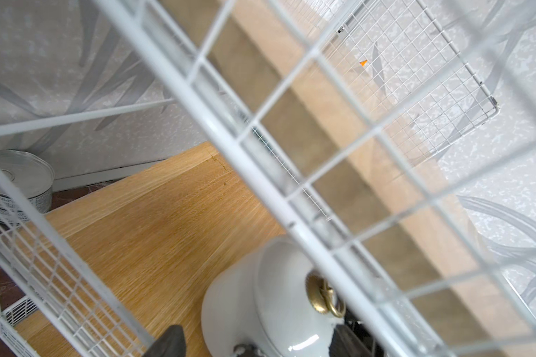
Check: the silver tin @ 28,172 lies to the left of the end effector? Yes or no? yes
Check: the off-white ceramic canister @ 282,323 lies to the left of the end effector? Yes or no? no
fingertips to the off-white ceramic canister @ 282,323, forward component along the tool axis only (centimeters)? Something like 2.4 cm.
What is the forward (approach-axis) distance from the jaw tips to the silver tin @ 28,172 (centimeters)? It's 23.9 cm.
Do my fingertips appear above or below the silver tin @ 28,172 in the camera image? The fingertips appear below the silver tin @ 28,172 in the camera image.
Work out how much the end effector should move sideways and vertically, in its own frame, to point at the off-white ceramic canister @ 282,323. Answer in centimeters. You'd move 1.4 cm to the right and 2.4 cm down.
